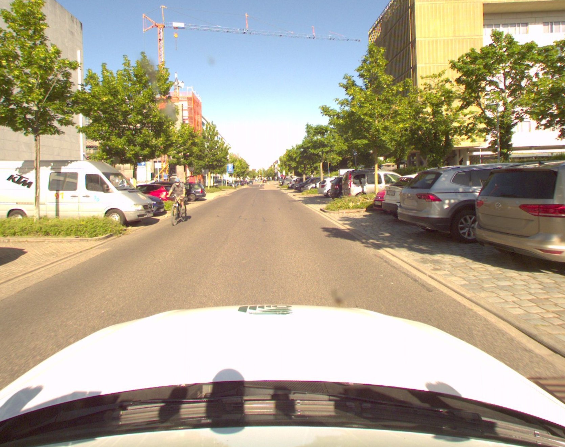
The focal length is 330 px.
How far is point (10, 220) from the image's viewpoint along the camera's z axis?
31.9 feet

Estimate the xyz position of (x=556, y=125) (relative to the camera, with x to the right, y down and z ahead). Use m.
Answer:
(11.49, -4.12, 14.28)

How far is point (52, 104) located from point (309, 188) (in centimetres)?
2193

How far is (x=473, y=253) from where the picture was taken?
628cm

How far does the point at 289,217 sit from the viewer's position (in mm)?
12690

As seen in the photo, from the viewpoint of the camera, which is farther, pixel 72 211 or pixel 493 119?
pixel 493 119

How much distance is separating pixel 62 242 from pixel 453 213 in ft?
32.0

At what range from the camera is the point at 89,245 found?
831 cm

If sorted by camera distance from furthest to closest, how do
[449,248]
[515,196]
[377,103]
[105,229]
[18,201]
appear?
[377,103] → [18,201] → [105,229] → [449,248] → [515,196]

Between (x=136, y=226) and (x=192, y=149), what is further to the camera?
(x=192, y=149)

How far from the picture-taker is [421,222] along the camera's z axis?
7602 millimetres

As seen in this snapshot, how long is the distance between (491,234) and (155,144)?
15.5 meters

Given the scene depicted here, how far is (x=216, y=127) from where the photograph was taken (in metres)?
40.4

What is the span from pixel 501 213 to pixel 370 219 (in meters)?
5.84

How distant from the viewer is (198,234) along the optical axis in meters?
9.27

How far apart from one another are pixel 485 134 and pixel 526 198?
17243 mm

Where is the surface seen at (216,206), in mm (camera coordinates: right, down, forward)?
(-3885, -1007, 18880)

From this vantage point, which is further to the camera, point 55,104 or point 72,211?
point 72,211

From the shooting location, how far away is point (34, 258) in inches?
273

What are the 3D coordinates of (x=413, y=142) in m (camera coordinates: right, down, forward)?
(11.10, -6.92, 28.17)

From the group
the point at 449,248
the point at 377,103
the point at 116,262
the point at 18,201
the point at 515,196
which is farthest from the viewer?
the point at 377,103

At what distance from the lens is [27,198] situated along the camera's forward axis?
10.9 m

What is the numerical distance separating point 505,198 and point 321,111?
1123 centimetres
